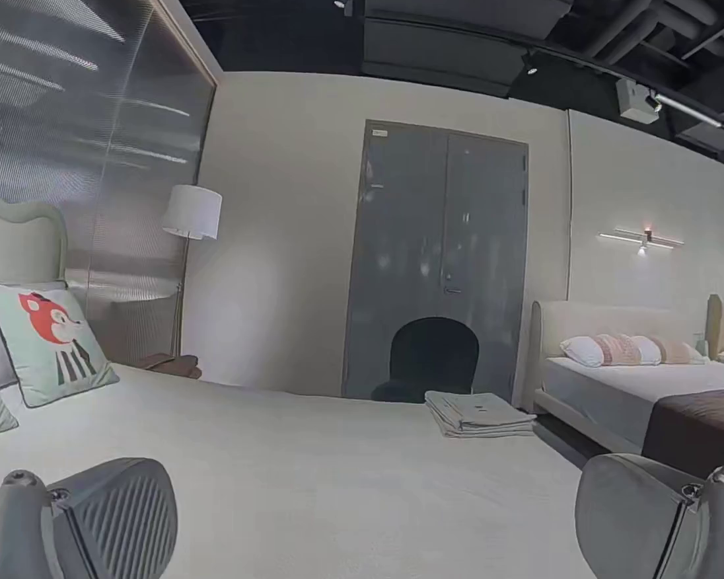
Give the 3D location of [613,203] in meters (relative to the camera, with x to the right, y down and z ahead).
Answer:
(2.366, -0.806, 2.963)

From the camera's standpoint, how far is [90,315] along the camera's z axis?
172.2 cm

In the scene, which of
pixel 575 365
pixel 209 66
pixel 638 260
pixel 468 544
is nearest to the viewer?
pixel 468 544

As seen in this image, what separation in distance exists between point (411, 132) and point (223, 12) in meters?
2.343

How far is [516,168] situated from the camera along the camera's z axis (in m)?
2.971

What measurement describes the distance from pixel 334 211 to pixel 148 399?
2.173 m

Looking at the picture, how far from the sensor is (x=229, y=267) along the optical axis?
2.918m

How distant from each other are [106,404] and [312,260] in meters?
2.118

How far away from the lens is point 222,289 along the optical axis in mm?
2915

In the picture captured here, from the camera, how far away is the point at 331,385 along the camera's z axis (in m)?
2.940

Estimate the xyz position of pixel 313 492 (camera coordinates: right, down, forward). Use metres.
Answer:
(-0.100, 0.404, 0.678)

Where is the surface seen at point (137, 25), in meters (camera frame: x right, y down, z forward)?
(-1.373, -1.558, 1.620)

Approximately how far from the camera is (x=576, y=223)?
296.7 centimetres

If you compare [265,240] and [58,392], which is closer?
[58,392]

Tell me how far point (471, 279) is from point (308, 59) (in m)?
2.442

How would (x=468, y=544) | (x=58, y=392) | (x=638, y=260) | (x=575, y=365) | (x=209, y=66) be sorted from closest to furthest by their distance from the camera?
(x=468, y=544) < (x=58, y=392) < (x=575, y=365) < (x=209, y=66) < (x=638, y=260)

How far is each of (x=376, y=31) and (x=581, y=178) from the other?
2204 millimetres

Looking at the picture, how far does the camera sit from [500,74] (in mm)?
2669

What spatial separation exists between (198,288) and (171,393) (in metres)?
1.931

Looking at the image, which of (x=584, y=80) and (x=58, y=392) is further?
(x=584, y=80)

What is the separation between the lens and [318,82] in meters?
2.942

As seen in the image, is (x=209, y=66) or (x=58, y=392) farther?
(x=209, y=66)

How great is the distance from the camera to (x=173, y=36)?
2047 millimetres
